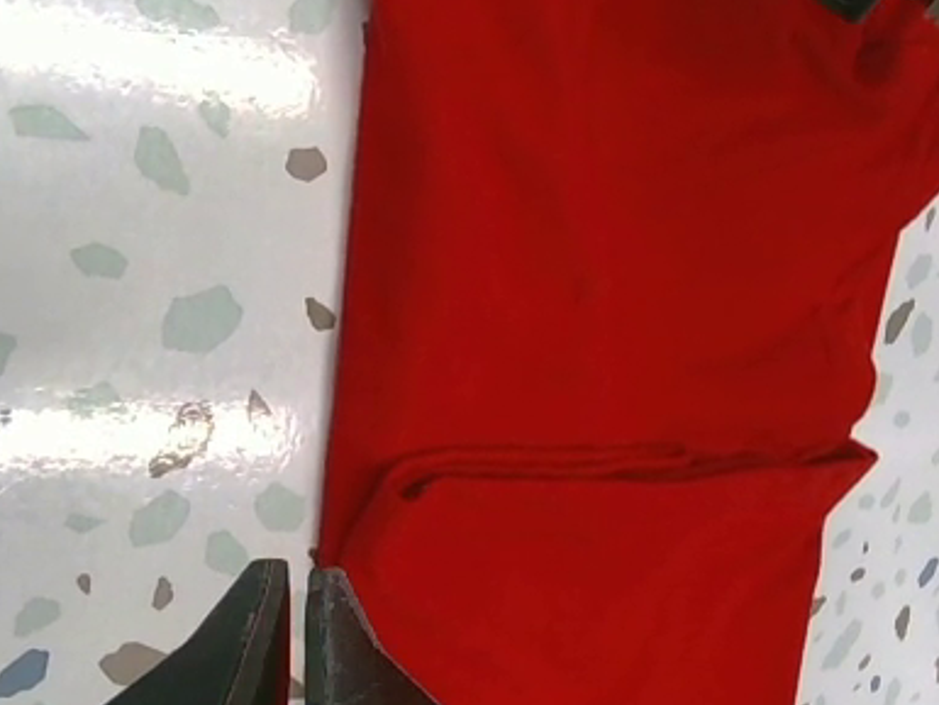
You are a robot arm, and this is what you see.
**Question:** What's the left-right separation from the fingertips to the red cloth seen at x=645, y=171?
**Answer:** Right 9.0 cm.

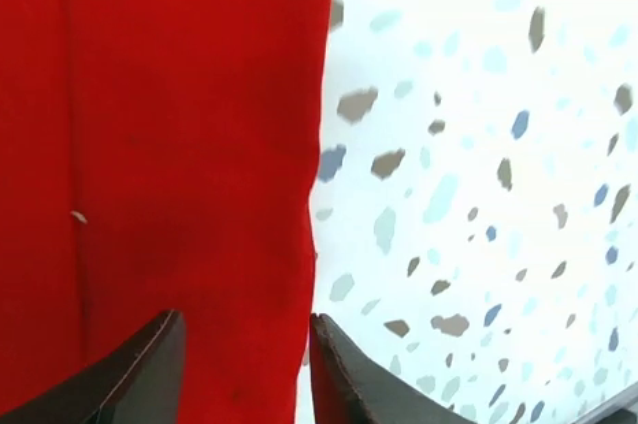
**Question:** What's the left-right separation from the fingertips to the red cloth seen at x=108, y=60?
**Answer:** Left 3.9 cm.

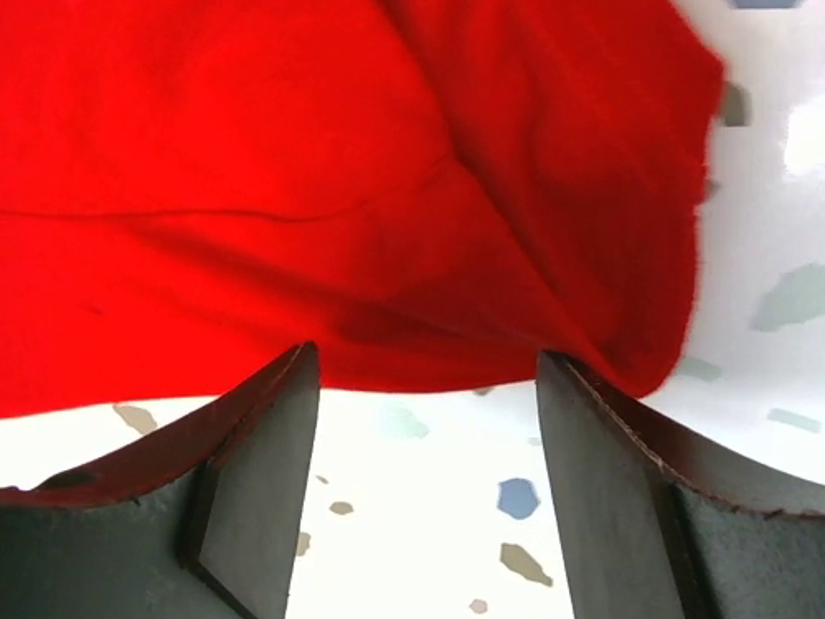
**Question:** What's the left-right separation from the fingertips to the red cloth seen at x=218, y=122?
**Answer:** Left 4.8 cm.

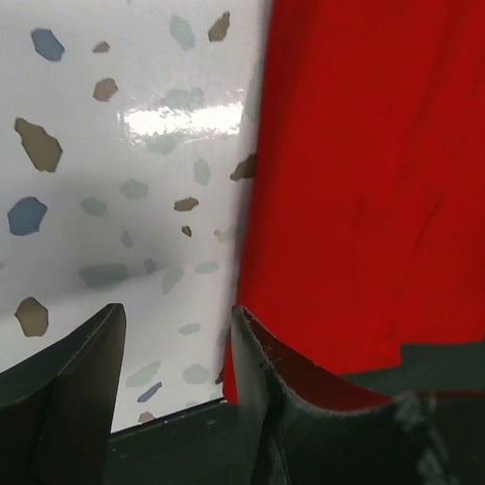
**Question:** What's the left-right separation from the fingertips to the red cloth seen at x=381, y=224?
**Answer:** Right 10.4 cm.

